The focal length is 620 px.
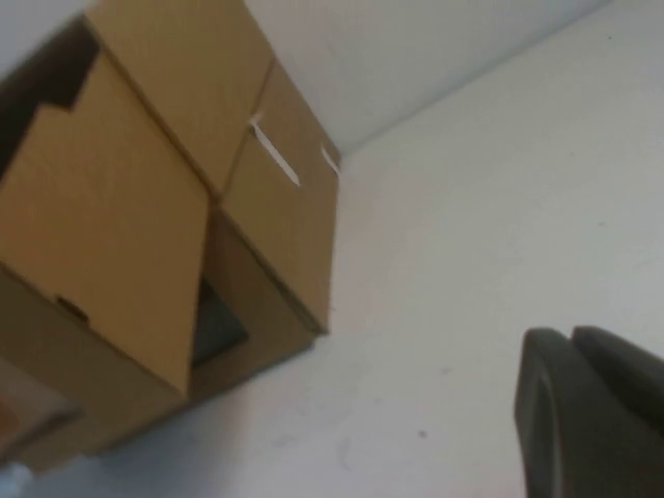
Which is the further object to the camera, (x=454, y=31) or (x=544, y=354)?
(x=454, y=31)

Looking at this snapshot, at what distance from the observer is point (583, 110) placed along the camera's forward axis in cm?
51.6

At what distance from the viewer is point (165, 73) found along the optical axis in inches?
17.09

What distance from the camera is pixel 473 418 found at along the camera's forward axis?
0.336 meters

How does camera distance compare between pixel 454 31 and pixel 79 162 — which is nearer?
pixel 79 162

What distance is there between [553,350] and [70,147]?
289 mm

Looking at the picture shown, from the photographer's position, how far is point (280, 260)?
0.464m

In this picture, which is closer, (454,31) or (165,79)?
(165,79)

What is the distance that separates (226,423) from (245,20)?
38.7cm

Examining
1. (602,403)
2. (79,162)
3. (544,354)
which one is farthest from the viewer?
(79,162)

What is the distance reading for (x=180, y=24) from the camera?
483 mm

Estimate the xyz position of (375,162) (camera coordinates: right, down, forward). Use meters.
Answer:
(0.055, -0.101, 0.671)

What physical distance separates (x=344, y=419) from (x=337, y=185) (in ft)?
1.058

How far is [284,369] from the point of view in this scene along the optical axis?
1.553ft

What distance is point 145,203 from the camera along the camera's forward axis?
1.189 ft

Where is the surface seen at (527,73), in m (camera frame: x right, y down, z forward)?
(0.204, -0.183, 0.632)

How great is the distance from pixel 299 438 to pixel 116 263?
16.8 cm

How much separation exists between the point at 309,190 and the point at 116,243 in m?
0.275

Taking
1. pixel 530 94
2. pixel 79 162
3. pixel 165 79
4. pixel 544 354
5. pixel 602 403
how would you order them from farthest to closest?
pixel 530 94
pixel 165 79
pixel 79 162
pixel 544 354
pixel 602 403

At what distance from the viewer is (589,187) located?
431 mm

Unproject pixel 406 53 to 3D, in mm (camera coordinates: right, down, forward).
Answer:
(86, -213, 660)

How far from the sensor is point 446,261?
0.457m

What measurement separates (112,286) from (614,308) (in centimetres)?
26.2
